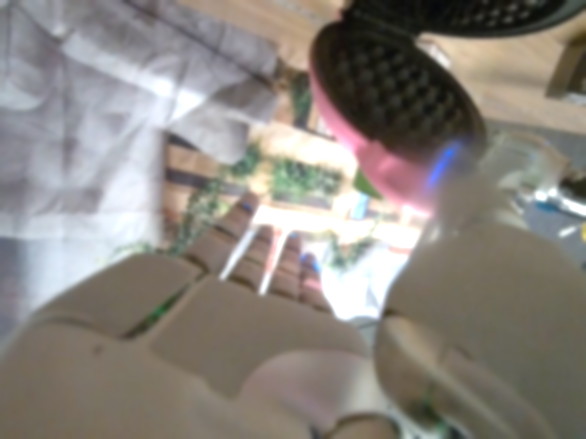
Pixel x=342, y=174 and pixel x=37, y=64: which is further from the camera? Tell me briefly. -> It would be pixel x=342, y=174.
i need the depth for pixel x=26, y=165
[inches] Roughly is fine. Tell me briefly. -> About 20 inches.
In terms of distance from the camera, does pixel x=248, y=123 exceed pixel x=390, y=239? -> No
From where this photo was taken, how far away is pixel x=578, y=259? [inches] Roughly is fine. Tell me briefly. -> Pixel x=578, y=259 sits about 58 inches away.
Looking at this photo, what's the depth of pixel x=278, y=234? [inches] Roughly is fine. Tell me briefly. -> Around 32 inches.
